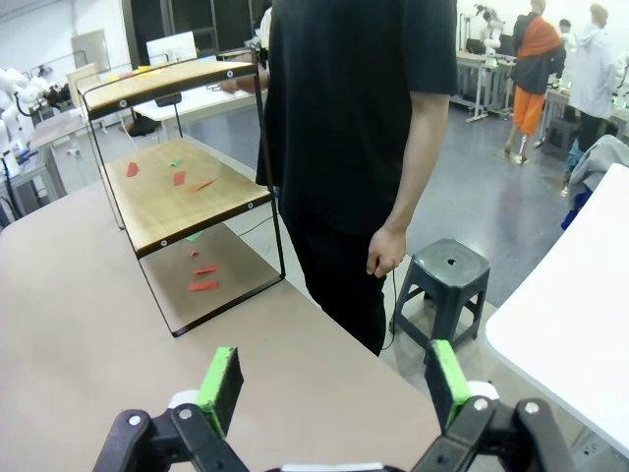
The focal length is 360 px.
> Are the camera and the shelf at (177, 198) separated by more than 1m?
No
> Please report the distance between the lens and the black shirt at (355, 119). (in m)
0.53m
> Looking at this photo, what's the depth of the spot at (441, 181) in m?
2.62m
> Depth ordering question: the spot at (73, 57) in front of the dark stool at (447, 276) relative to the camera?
No
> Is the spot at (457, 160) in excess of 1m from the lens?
Yes
